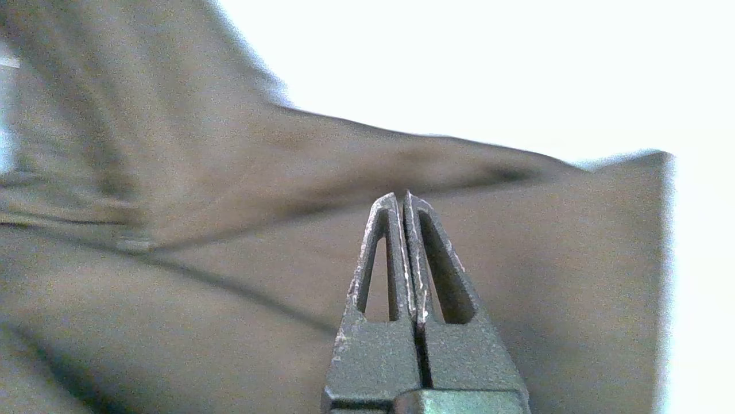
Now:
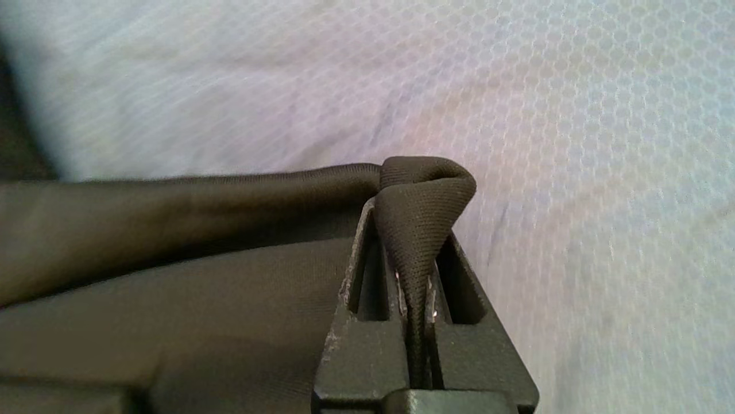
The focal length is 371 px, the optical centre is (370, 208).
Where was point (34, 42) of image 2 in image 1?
out of view
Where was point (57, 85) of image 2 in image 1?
out of view
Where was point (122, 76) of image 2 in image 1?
out of view
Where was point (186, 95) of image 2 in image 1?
out of view
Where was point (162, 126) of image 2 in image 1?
out of view
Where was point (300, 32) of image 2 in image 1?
out of view
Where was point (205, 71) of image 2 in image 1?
out of view
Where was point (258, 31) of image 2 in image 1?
out of view
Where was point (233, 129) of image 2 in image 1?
out of view
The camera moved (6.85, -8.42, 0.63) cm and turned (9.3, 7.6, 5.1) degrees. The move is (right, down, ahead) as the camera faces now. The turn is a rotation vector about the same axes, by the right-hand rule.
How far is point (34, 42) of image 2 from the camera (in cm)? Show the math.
Match in image 1: out of view, so can't triangulate
Estimated depth ≈ 25.6 cm
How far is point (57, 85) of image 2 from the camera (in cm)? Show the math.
Match in image 1: out of view, so can't triangulate
Estimated depth ≈ 25.0 cm
